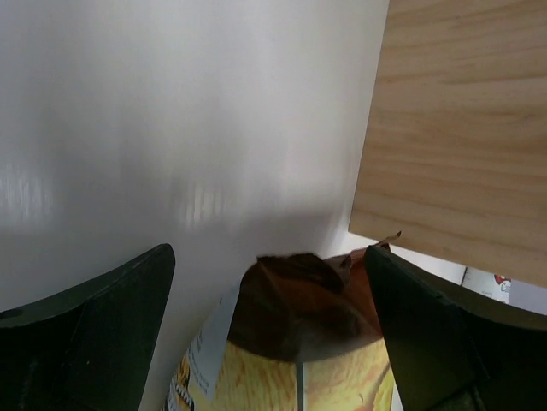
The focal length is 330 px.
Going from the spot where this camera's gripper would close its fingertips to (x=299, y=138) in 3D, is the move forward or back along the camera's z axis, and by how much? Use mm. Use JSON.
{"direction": "forward", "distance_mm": 56}

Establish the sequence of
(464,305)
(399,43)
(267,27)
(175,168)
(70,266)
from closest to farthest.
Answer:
(464,305) → (70,266) → (175,168) → (267,27) → (399,43)

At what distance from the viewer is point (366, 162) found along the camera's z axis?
0.270 meters

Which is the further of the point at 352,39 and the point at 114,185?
the point at 352,39

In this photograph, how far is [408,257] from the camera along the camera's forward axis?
0.400 meters

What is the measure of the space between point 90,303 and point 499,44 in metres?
0.262

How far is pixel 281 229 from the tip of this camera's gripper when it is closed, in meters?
0.062

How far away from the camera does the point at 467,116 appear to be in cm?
22.3

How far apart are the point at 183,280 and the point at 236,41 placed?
0.117m

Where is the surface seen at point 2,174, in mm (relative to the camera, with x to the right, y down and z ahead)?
(-85, -11, 103)

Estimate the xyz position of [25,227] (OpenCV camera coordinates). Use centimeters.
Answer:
(-8.3, 0.6, 11.0)

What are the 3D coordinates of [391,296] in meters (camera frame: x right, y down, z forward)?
(0.041, 0.030, 0.115)

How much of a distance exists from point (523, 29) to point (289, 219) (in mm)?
185

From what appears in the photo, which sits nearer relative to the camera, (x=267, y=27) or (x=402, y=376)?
(x=402, y=376)

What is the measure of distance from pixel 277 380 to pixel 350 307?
3.9 centimetres

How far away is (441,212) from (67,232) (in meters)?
0.224

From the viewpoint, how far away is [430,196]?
239mm

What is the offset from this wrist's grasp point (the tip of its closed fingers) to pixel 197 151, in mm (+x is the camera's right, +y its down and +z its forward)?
(-34, -45, 4)

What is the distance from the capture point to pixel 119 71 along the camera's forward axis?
121mm

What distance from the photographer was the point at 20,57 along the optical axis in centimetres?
10.0

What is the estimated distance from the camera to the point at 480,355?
0.066m

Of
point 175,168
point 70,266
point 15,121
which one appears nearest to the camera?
point 15,121

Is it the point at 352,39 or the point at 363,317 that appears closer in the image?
the point at 363,317

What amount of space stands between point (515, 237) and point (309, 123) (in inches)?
5.79

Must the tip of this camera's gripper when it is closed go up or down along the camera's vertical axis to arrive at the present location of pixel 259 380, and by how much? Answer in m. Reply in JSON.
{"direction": "down", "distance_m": 0.040}

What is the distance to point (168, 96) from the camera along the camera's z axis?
137 millimetres

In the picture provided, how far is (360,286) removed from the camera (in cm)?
14.3
